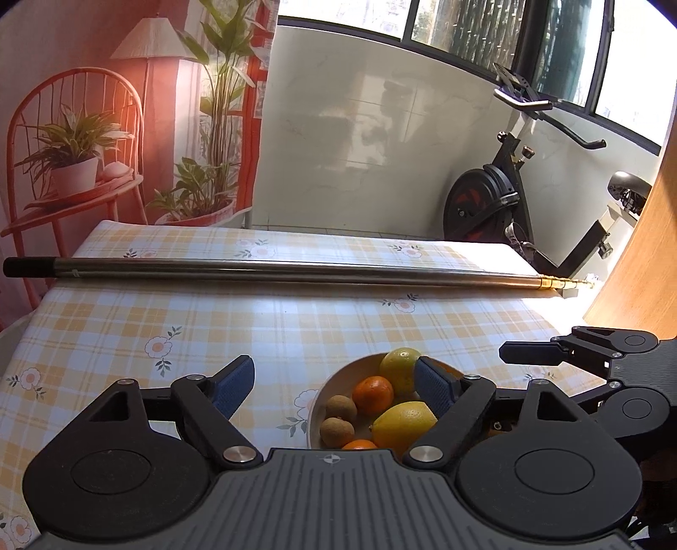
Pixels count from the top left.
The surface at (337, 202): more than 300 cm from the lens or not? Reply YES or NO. NO
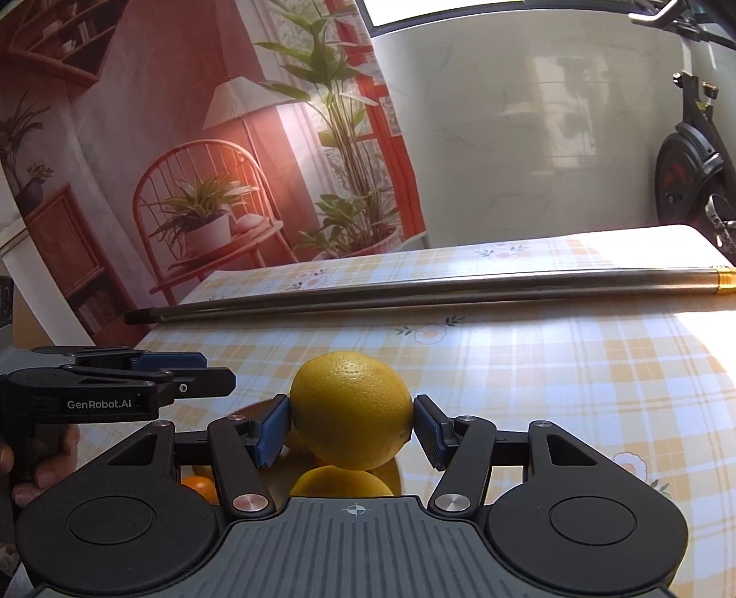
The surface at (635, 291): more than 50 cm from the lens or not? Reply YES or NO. NO
